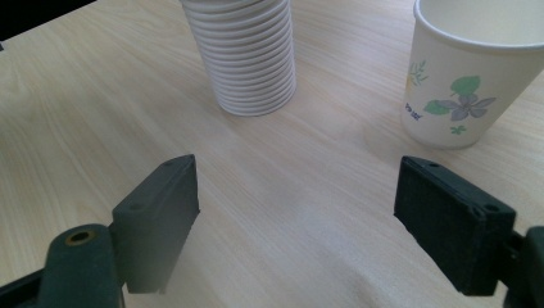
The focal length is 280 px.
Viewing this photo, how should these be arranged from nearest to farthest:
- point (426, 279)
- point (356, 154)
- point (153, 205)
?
point (153, 205) < point (426, 279) < point (356, 154)

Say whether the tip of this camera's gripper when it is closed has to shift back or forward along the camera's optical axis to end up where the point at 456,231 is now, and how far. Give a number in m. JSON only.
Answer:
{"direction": "back", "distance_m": 0.042}

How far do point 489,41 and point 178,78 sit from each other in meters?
0.250

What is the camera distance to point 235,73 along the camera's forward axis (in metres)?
0.196

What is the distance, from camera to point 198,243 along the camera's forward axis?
16.6 centimetres

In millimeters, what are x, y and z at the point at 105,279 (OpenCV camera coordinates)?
(-30, 23, 50)

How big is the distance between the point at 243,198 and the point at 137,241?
0.382 feet

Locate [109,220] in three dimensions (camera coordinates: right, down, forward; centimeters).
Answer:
(-10.8, 4.4, 18.5)

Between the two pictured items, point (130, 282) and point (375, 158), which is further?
point (375, 158)

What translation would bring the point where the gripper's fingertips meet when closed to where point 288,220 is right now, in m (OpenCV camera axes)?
(0.001, 0.033, 0.055)

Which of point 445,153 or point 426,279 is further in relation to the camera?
point 445,153

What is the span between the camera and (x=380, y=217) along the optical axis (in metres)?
0.160

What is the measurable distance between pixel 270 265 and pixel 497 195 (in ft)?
0.443

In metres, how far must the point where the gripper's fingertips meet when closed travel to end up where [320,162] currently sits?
0.082

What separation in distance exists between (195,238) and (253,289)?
0.155ft

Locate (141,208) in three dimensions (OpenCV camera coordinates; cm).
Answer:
(-3.1, 1.3, 6.7)

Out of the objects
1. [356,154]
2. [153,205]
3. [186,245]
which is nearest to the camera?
[153,205]

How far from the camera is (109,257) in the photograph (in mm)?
56

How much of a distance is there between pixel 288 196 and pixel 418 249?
0.255 feet

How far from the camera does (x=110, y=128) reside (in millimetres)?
245

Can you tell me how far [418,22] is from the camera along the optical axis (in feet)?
0.463

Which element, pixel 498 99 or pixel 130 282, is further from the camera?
pixel 498 99

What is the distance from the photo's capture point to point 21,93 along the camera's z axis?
0.306 m

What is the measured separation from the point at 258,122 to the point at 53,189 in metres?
0.164

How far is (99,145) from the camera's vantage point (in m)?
0.233

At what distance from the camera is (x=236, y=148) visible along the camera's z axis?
0.209 meters

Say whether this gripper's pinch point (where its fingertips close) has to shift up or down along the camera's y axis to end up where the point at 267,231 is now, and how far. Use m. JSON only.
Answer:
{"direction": "down", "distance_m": 0.040}
